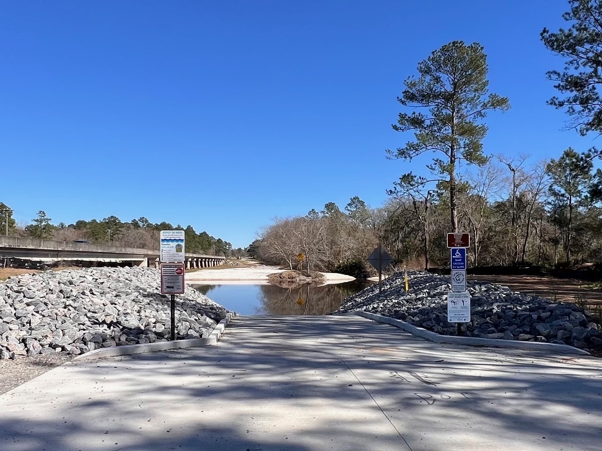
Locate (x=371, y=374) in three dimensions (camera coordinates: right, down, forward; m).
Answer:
(0.91, 1.95, 6.39)

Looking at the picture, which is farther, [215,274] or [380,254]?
[215,274]

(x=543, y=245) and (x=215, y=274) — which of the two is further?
(x=215, y=274)

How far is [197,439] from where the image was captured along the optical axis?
13.1ft

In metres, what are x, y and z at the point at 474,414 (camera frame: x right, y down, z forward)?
(1.66, 1.82, 4.78)

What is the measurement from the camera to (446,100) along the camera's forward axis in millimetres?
29856

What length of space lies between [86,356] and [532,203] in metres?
45.4

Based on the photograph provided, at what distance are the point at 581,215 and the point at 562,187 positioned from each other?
3.72m

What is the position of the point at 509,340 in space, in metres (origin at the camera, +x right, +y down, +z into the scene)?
(3.92, 2.17, 9.42)

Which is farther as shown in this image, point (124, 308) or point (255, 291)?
point (255, 291)

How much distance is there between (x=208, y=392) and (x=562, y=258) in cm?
5025

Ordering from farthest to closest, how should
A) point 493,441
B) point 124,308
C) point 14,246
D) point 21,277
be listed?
point 14,246, point 21,277, point 124,308, point 493,441

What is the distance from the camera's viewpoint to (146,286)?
17161 mm

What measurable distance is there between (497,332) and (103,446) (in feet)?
27.4

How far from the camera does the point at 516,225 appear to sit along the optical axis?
48.3 metres

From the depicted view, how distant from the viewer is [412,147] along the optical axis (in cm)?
2969

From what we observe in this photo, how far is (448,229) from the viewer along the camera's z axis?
51.8m

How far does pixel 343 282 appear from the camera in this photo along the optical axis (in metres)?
56.2

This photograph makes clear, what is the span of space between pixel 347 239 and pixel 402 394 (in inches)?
2507

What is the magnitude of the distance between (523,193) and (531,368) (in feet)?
150

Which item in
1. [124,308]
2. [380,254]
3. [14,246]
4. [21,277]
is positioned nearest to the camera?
[124,308]

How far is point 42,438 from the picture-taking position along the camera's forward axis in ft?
12.9

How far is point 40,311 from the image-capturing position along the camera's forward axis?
30.8 ft
